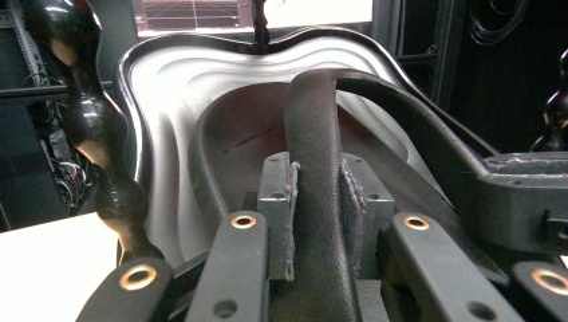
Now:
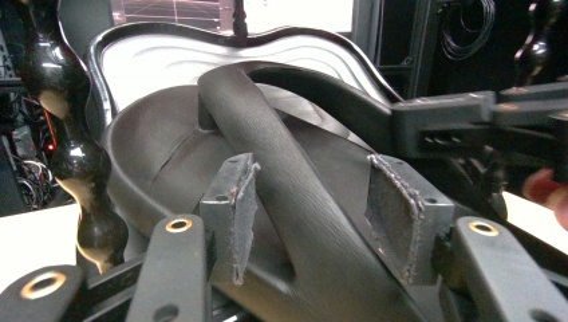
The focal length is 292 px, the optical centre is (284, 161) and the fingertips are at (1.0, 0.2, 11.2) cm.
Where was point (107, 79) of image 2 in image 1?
[135, 95]
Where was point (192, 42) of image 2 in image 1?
[215, 52]
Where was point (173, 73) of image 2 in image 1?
[198, 85]
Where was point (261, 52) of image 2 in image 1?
[284, 59]
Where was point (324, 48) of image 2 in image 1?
[348, 50]
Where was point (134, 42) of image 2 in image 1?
[160, 55]
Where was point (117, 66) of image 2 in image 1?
[145, 81]
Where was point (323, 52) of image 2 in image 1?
[346, 55]
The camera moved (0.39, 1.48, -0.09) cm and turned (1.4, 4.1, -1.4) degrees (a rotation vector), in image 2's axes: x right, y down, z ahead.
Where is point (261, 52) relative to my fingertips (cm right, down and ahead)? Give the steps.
Same point in image 1: (284, 59)
Lens distortion: small
With the camera's turn undone = (284, 59) rotated by (-1.4, -4.1, 1.4) degrees = (266, 66)
Disparity in y = 66 - 52 = 14 px
Pixels from centre = 66 - 161 = -95 px
Depth = (focal length * move down - pixels from centre * move ahead) / disparity = (292 * 1.48 - (-95) * (-0.09)) / 14 = (432.16 - 8.55) / 14 = 423.61 / 14 = 30.3 cm
Right of the camera = (x - centre x) * depth / focal length = (261 - 284) * 30.3 / 292 = -2.4 cm
Down from the camera = (y - centre y) * depth / focal length = (52 - 161) * 30.3 / 292 = -11.3 cm
From the fingertips = (right, down, depth) - fingertips = (-2.4, -11.3, 30.3) - (1.0, 0.2, 11.2) = (-3.4, -11.5, 19.1) cm
Between the fingers? no
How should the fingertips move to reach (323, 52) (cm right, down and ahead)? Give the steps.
Same point in image 1: (346, 55)
Lens distortion: small, but the point shifts too little to triangulate reliably
Estimated depth: about 33.1 cm
Right of the camera = (x - centre x) * depth / focal length = (323 - 284) * 33.1 / 292 = 4.4 cm
Down from the camera = (y - centre y) * depth / focal length = (52 - 161) * 33.1 / 292 = -12.4 cm
From the fingertips = (right, down, depth) - fingertips = (4.4, -12.4, 33.1) - (1.0, 0.2, 11.2) = (3.4, -12.6, 21.9) cm
Between the fingers? no
